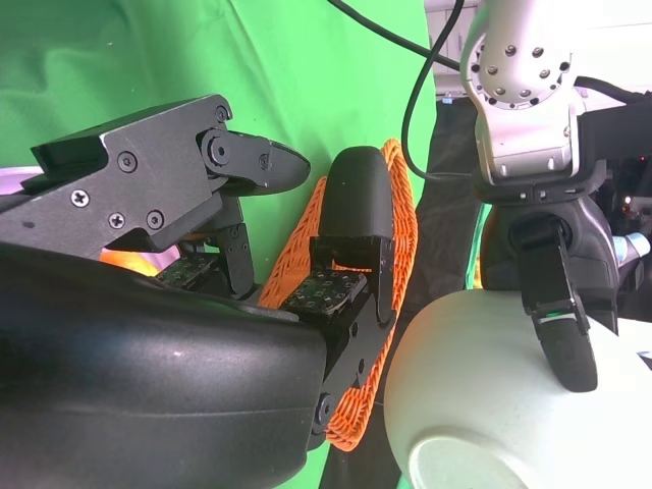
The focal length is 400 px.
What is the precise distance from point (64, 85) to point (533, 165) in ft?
0.847

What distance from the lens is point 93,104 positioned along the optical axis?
0.694ft

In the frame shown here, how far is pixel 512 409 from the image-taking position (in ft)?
0.748

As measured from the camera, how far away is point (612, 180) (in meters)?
4.929

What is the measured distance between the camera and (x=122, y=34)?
22.2 centimetres

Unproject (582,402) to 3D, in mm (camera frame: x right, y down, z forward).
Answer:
(139, 89, 217)

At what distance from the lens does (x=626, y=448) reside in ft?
0.671

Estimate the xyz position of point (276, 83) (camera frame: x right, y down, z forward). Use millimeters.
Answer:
(-49, -145, 357)

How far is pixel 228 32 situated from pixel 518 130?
0.220 m

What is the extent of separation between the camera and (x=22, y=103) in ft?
0.597

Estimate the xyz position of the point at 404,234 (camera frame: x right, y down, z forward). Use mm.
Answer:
(96, -11, 516)

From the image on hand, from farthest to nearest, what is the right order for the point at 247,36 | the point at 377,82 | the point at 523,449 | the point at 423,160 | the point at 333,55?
the point at 423,160 > the point at 377,82 > the point at 333,55 > the point at 247,36 > the point at 523,449

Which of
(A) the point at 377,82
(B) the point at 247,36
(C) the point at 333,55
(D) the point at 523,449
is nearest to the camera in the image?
(D) the point at 523,449

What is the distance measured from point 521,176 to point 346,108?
11.70 inches

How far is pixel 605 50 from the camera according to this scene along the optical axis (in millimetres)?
1950

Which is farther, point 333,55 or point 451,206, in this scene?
point 451,206

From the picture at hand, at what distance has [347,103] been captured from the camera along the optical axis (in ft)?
1.614

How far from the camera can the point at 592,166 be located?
22.0 centimetres

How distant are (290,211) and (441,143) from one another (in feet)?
3.016

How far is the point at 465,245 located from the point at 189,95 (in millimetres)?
867

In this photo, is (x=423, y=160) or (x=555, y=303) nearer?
(x=555, y=303)

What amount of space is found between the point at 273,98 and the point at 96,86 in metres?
0.169

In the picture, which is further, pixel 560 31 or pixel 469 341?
pixel 469 341
